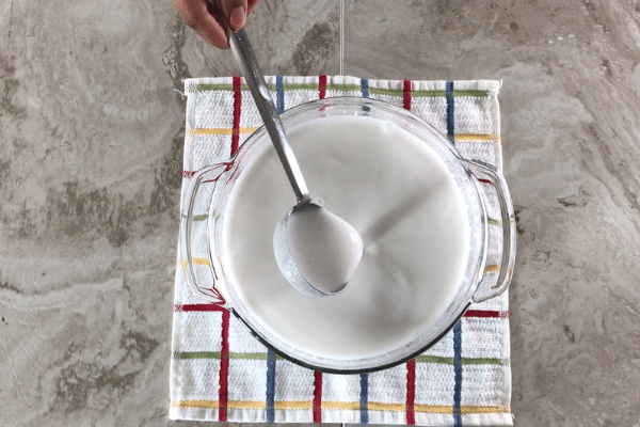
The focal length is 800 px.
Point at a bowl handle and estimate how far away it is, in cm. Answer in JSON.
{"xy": [200, 230], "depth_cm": 70.4}
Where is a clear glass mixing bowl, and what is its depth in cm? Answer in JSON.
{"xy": [462, 171], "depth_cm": 68.7}
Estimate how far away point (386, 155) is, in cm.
66.2
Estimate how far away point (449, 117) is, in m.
0.750
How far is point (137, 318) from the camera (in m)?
0.758
